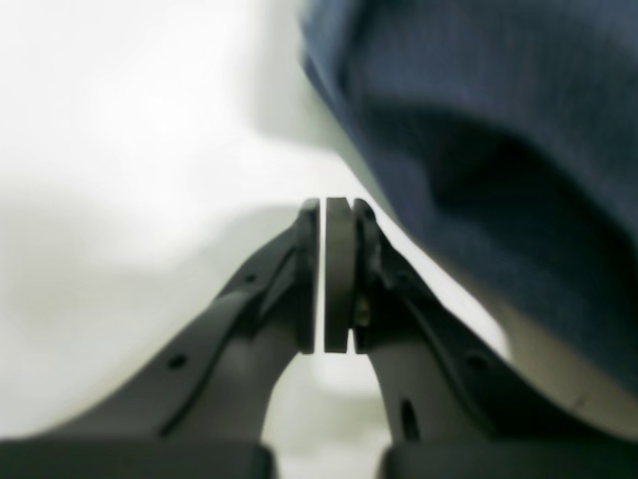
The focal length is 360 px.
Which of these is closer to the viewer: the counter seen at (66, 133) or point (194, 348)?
point (194, 348)
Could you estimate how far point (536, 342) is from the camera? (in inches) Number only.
5.3
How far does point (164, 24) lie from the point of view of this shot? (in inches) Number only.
5.8
